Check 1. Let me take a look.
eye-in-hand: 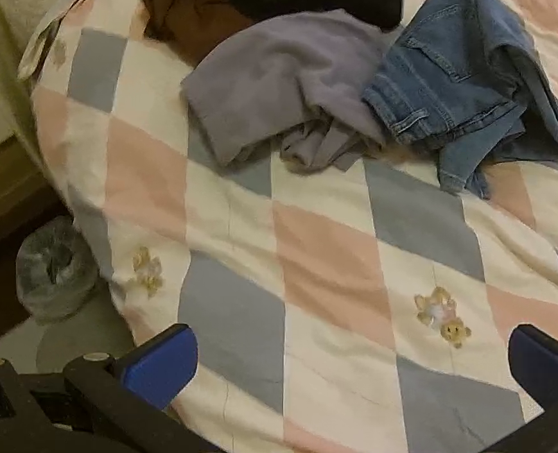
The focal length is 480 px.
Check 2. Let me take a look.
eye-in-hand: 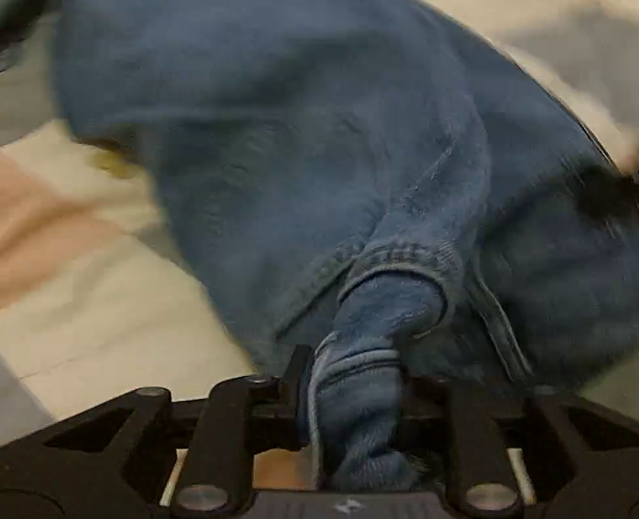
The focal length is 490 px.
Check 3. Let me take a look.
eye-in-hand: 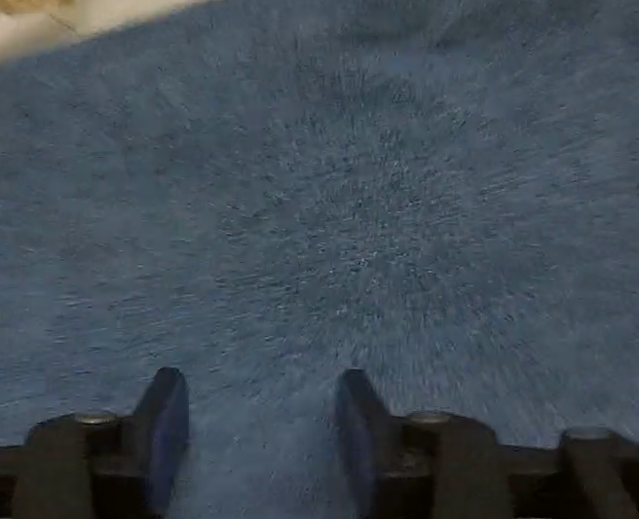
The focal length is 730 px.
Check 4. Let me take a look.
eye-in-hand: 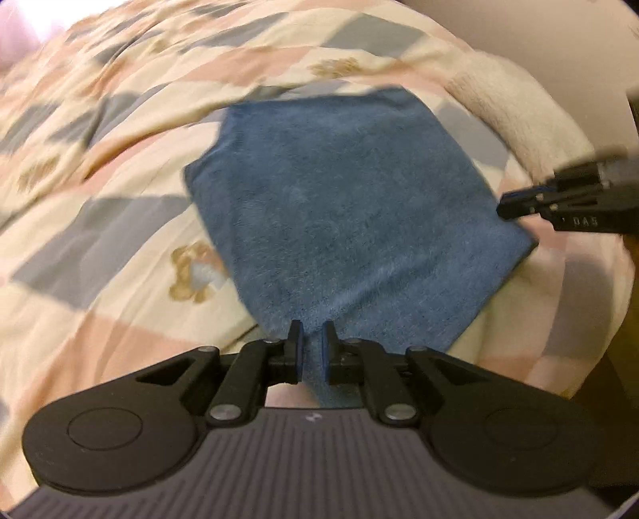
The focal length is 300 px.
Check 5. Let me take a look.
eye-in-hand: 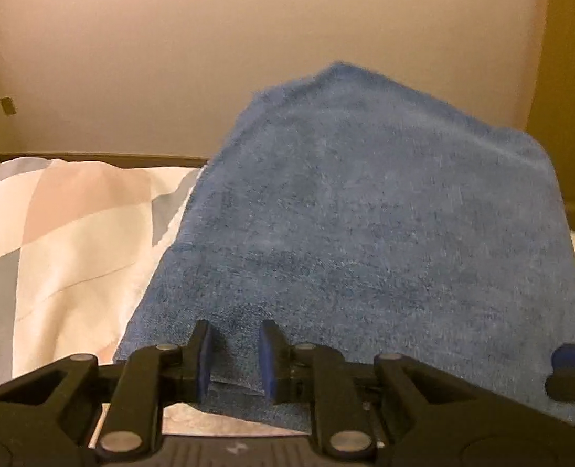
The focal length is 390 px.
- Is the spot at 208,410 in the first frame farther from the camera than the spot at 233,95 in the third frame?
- Yes.
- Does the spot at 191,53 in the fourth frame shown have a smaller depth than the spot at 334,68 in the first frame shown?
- Yes.
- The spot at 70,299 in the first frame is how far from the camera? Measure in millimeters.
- 1151 millimeters.
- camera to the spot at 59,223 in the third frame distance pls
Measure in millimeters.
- 209 millimeters.
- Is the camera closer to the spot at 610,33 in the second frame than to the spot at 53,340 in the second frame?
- No.
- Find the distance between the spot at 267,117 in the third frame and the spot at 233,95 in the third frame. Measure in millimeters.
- 13 millimeters.
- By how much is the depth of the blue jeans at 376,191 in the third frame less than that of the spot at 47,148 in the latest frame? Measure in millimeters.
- 1285 millimeters.
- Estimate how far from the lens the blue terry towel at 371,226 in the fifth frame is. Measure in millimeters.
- 190 millimeters.
